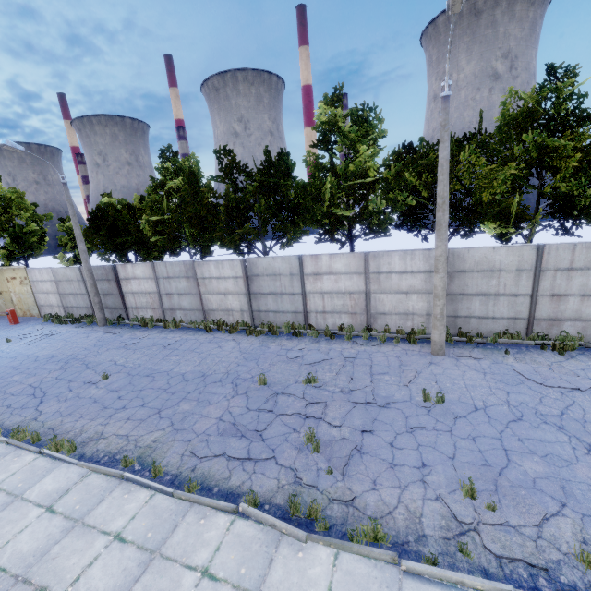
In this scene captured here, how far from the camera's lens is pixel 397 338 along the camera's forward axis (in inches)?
484

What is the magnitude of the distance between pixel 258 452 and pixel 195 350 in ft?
24.7

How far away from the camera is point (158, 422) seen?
8727 mm

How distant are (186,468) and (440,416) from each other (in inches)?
256

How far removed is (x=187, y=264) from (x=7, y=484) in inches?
439

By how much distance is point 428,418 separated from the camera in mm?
7797

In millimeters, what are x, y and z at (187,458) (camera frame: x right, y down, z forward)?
(-2639, 3999, 7250)

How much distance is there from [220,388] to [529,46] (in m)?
87.7

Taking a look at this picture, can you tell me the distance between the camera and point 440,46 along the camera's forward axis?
6475cm

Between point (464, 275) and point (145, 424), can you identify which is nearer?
point (145, 424)

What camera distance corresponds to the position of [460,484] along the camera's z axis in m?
5.75

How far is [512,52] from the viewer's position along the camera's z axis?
58.8 meters

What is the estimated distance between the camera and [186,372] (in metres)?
11.6

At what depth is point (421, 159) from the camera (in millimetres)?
14625

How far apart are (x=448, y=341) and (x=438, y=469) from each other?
6.67 meters

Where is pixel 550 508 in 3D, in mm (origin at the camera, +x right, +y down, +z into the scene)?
(4570, 3810, 5289)

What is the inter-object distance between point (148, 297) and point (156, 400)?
9.73m

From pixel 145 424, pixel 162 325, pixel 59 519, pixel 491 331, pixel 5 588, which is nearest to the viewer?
pixel 5 588

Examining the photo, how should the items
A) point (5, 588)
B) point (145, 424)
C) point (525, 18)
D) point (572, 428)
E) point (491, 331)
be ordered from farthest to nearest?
point (525, 18), point (491, 331), point (145, 424), point (572, 428), point (5, 588)

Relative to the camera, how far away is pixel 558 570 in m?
4.41

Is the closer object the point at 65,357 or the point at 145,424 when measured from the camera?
the point at 145,424

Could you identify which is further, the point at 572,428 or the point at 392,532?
the point at 572,428

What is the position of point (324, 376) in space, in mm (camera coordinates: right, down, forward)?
(1019, 2831, 10352)
